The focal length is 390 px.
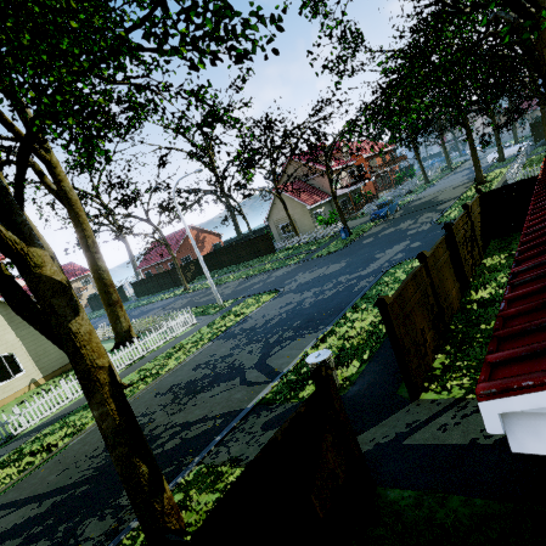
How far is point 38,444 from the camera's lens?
46.6ft

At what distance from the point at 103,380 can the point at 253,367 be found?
24.3ft

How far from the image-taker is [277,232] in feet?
155

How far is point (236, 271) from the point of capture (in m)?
41.5

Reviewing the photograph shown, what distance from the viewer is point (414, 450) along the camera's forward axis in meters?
6.28

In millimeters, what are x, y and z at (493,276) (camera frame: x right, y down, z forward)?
(6844, 133, 11832)

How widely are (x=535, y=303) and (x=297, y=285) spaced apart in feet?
70.7

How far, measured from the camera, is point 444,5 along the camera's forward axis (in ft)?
39.4

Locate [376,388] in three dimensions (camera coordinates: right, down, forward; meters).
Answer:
(2.37, 2.66, 8.68)

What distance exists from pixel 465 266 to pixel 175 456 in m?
10.2

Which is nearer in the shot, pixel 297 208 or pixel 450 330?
pixel 450 330

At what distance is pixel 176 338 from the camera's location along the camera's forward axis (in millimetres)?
21978

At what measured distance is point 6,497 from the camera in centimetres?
1115

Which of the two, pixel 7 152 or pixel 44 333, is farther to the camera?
pixel 7 152

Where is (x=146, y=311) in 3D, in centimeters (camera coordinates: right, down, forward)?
(-1272, 403, 3966)

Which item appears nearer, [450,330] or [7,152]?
[450,330]

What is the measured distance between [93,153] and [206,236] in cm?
5086

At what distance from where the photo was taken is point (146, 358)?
20.2 m

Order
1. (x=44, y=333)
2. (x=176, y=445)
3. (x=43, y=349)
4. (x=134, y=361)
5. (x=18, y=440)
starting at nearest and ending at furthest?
(x=44, y=333), (x=176, y=445), (x=18, y=440), (x=134, y=361), (x=43, y=349)

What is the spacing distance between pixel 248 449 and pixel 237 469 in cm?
72

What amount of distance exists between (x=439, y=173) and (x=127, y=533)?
65813mm

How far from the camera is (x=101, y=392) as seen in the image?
6.32 metres

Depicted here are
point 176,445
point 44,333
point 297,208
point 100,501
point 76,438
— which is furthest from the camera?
point 297,208
